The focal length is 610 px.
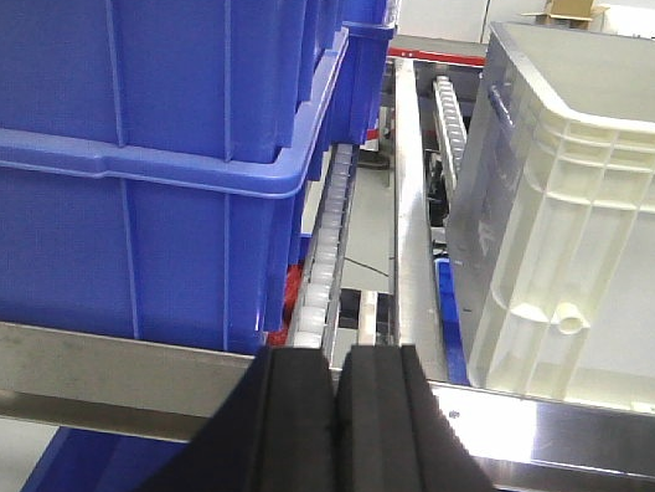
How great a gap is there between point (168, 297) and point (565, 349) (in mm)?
274

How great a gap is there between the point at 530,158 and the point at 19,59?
1.092 ft

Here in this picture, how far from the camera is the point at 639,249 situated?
0.367m

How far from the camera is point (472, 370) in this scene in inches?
18.96

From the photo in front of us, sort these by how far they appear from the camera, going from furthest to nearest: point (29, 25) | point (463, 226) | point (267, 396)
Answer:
1. point (463, 226)
2. point (29, 25)
3. point (267, 396)

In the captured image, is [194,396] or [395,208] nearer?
[194,396]

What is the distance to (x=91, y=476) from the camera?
1.382 m

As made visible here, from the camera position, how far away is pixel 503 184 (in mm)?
486

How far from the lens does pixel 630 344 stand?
1.336 feet

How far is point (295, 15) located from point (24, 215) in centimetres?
22.5

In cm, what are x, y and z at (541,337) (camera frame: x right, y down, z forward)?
(13.7, 5.8, 39.4)

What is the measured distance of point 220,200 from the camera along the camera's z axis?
0.391 m

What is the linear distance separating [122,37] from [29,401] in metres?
0.308

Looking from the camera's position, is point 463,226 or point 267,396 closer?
point 267,396

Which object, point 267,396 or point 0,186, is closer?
point 267,396

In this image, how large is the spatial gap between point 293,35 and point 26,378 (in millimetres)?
350

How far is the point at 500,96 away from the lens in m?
0.549

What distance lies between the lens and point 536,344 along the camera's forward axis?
1.307 ft

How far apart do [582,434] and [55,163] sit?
0.401 m

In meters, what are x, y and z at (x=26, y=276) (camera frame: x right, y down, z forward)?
(-0.212, 0.021, 0.439)

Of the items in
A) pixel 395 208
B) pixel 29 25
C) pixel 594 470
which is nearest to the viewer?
pixel 29 25

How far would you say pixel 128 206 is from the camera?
40.1 cm

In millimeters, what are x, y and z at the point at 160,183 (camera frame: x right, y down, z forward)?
(-104, -39, 384)
